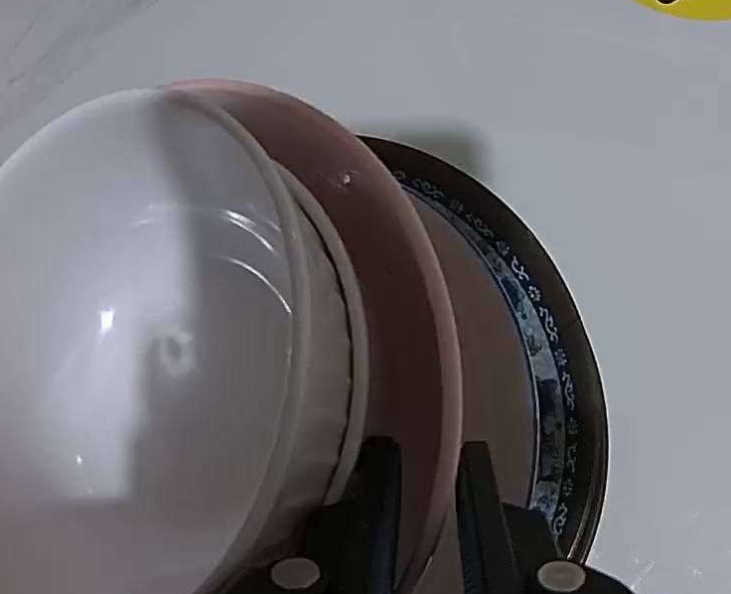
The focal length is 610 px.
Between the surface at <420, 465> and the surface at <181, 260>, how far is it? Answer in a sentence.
I get 8.0cm.

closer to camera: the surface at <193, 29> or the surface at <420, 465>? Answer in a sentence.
That would be the surface at <420, 465>.

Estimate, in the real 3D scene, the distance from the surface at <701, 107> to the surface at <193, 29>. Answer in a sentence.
I'd say 24.9cm.

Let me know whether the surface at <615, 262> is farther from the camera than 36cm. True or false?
false

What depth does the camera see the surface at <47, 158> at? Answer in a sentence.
It's 13.3cm away.

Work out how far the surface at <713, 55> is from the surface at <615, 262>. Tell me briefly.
10.1cm

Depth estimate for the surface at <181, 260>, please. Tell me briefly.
15.2cm, roughly.

